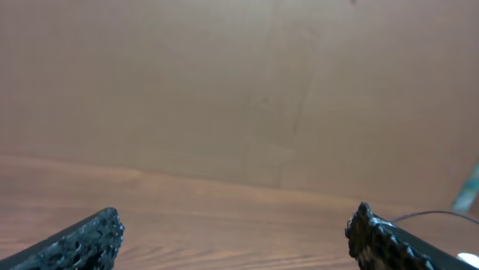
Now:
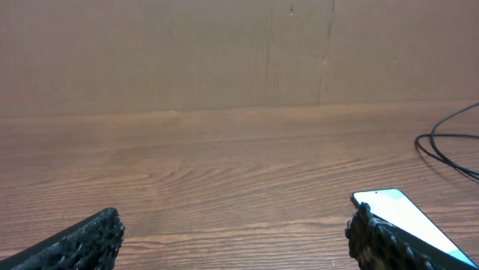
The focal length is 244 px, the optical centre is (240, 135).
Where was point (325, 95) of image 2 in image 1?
[285, 181]
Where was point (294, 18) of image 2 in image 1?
[266, 109]
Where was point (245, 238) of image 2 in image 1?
out of view
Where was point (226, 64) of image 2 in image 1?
[198, 137]
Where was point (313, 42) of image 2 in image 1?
[280, 132]
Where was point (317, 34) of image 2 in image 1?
[284, 127]
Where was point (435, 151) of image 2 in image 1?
hidden
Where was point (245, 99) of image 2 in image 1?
[210, 171]
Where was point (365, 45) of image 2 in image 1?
[324, 143]
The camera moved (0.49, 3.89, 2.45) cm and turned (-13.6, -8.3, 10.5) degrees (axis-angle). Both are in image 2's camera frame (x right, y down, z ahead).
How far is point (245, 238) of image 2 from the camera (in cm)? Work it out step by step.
Same point in image 1: out of view, so can't triangulate
Estimated depth: about 28.8 cm
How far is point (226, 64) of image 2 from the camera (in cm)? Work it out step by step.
Same point in image 1: (198, 137)
Lens distortion: small
Without the rotation = (198, 137) rotated by (13.6, 8.3, -10.5) degrees = (229, 83)
Shift in y = 83 - 64 = 19 px
Pixels from centre = 83 - 135 = -52 px
Depth = (focal length * move down - pixels from centre * move ahead) / shift = (244 * 3.89 - (-52) * 2.45) / 19 = (949.16 - (-127.4)) / 19 = 1076.56 / 19 = 56.7 cm
